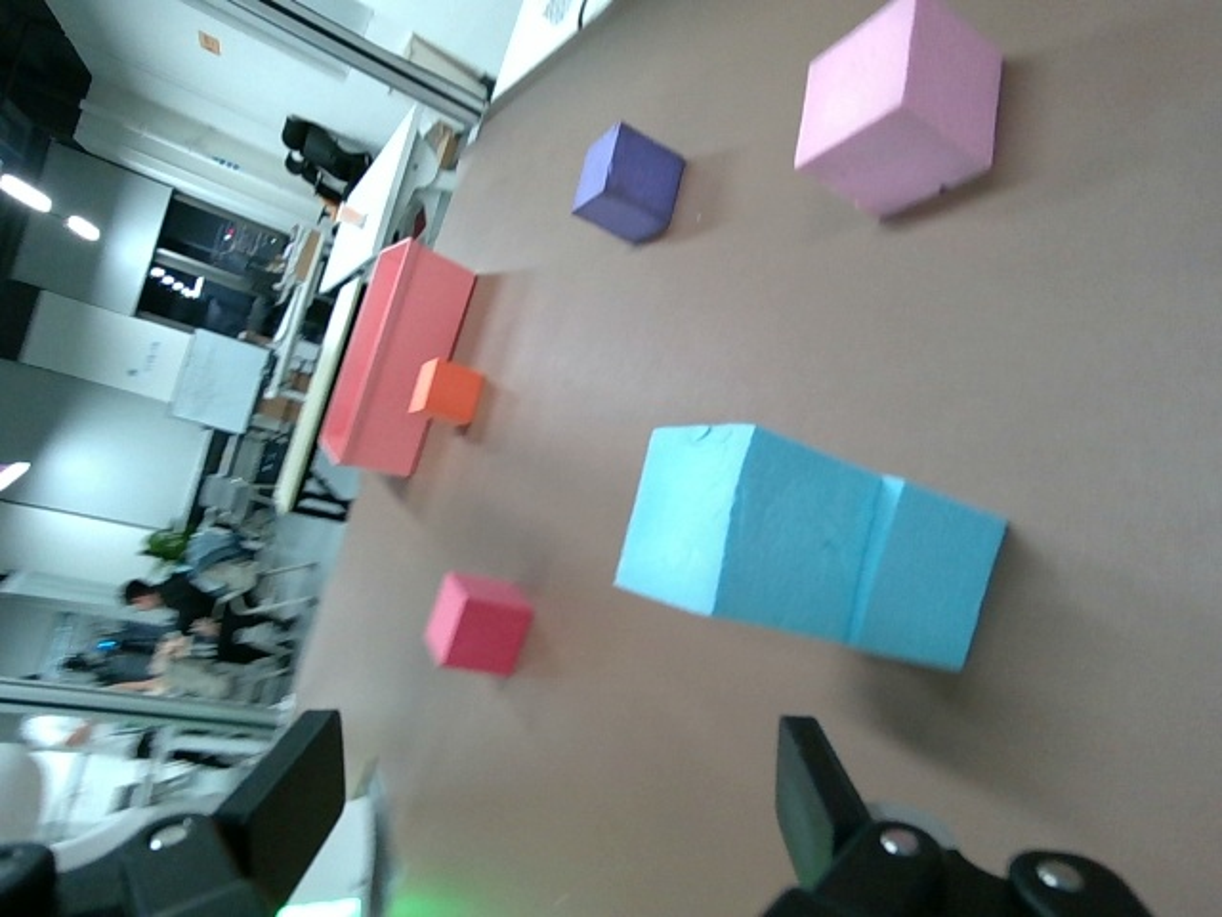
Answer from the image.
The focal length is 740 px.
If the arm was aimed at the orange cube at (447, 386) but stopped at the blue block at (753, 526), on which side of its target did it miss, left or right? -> Right.
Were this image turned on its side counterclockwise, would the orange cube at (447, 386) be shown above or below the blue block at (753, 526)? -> Below.
